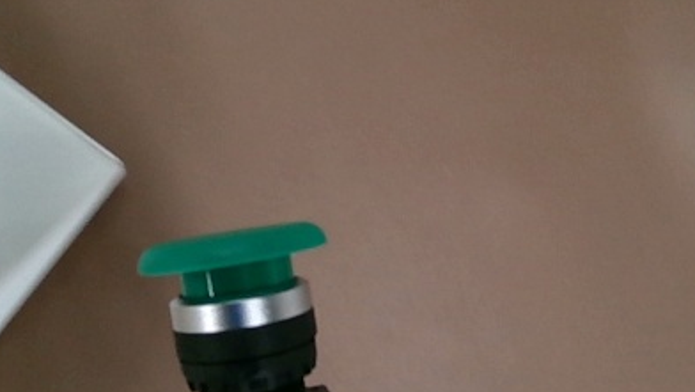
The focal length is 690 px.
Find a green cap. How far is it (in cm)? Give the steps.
Pixel: (231, 247)
Edges: (229, 230), (238, 297)
Size in pixels = √((238 - 229)² + (297 - 230)²) = 68 px
Real size ≈ 1.4 cm
Depth = focal length × real size / size in pixels = 690 × 1.4 / 68 = 14.2 cm
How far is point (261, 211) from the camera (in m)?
0.428
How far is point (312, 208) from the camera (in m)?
0.431
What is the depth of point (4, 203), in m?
0.344
